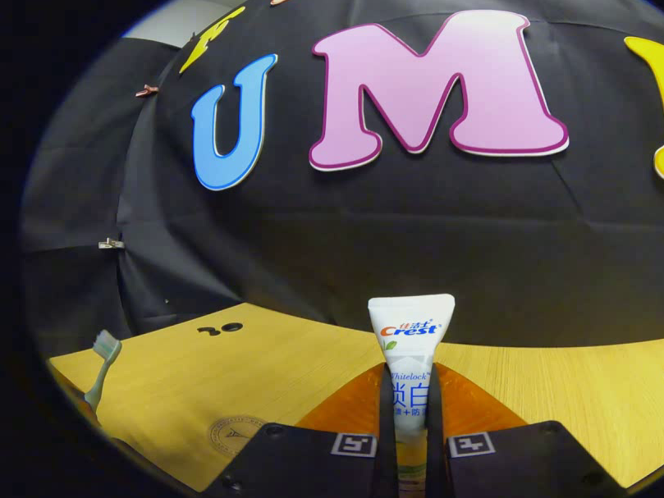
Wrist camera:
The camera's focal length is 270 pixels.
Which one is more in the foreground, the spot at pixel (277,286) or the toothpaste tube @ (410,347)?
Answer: the toothpaste tube @ (410,347)
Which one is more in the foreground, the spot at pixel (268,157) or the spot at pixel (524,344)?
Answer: the spot at pixel (524,344)
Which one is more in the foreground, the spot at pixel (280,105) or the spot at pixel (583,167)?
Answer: the spot at pixel (583,167)
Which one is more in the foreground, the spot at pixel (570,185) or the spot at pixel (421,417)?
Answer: the spot at pixel (421,417)
